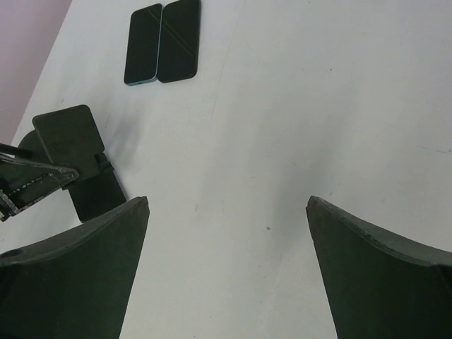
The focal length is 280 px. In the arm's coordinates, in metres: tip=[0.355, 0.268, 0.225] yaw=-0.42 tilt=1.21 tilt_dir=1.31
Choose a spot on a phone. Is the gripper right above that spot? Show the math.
Phone: at (142, 61)
Spot straight below the gripper: (295, 229)
Gap right in the picture ≈ -0.237 m
Gap up in the picture ≈ 0.291 m
Picture right, in the arm's axes = (cos(yaw), sin(yaw)) = (cos(-0.42), sin(-0.42)) = (0.913, -0.408)
Picture up, in the arm's axes = (-sin(yaw), cos(yaw)) = (0.408, 0.913)
Move = gap right · picture right + gap up · picture up = -0.237 · (0.913, -0.408) + 0.291 · (0.408, 0.913) = (-0.098, 0.362) m
New position = tip + move = (0.355, 0.268) + (-0.098, 0.362) = (0.257, 0.630) m
Length of the move = √((-0.098)² + 0.362²) = 0.375 m
Lined up (within 0.02 m)? 0.375 ≥ 0.02, so no
